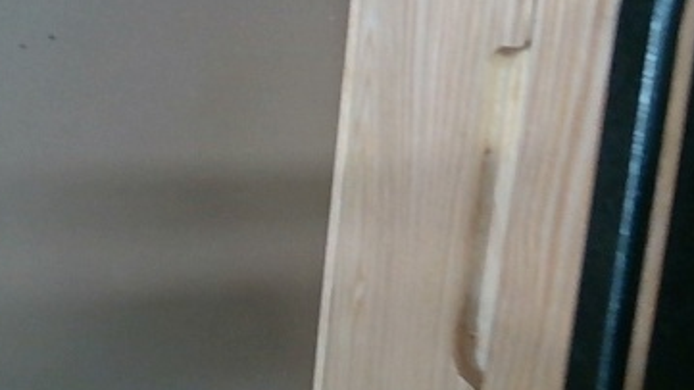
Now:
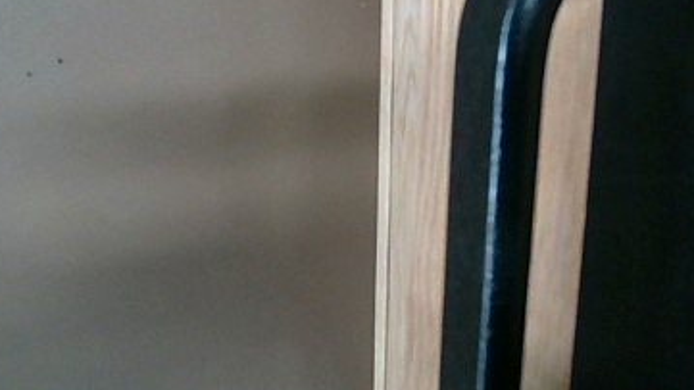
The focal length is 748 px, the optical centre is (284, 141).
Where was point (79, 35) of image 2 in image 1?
[73, 17]
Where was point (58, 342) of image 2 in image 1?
[20, 304]
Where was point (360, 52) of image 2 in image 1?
[326, 62]
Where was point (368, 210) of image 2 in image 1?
[322, 210]
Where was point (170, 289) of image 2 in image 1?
[130, 263]
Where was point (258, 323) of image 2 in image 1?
[210, 307]
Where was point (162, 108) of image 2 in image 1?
[141, 92]
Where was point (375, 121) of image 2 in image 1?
[335, 127]
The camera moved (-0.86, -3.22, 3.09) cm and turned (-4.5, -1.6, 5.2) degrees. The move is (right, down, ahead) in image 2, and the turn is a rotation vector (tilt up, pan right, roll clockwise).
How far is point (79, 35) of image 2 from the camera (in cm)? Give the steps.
In image 1: (73, 17)
Lens distortion: small
With the camera's turn undone = (73, 17) rotated by (4.5, 1.6, -5.2) degrees = (79, -24)
Shift in y = -24 - 35 = -59 px
Pixels from centre = -24 - 141 = -165 px
Depth = (focal length * move down - pixels from centre * move ahead) / shift = (748 * (-3.22) - (-165) * 3.09) / (-59) = (-2408.56 - (-509.85)) / (-59) = -1898.71 / (-59) = 32.2 cm
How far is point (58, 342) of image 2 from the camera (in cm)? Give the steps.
In image 1: (20, 304)
Lens distortion: small
With the camera's turn undone = (20, 304) rotated by (4.5, 1.6, -5.2) degrees = (60, 264)
Shift in y = 264 - 342 = -78 px
Pixels from centre = 264 - 141 = 123 px
Depth = (focal length * move down - pixels from centre * move ahead) / shift = (748 * (-3.22) - 123 * 3.09) / (-78) = (-2408.56 - 380.07) / (-78) = -2788.63 / (-78) = 35.8 cm
